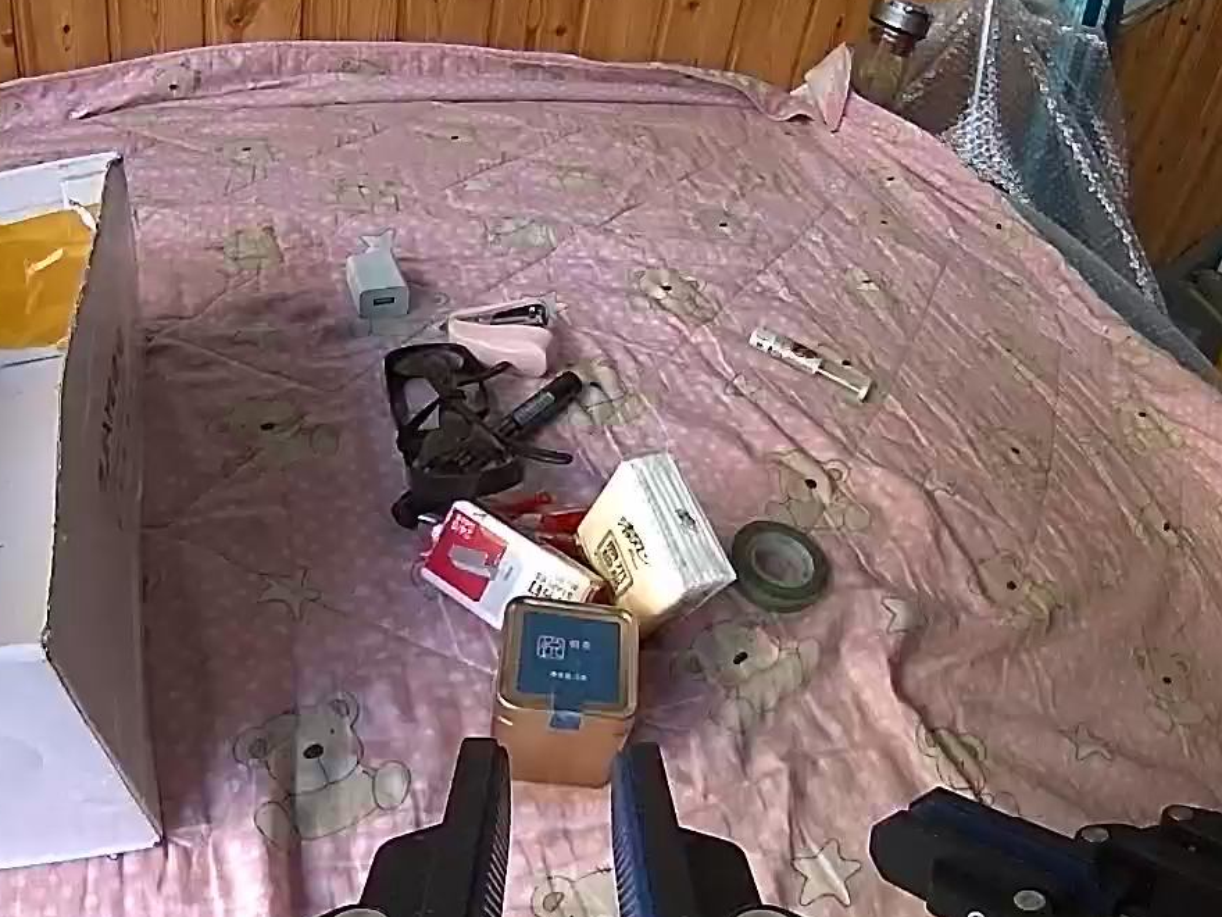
Q1. Would pushing the tissue pack away from the white charger send it rightward in this image?
A1. yes

Q2. Which direction, right or left, would the tissue pack need to go to end up on the other side of the white charger as seen by the camera?
A2. left

Q3. Does the tissue pack fail to be farther from the lens than the pink stapler?
A3. yes

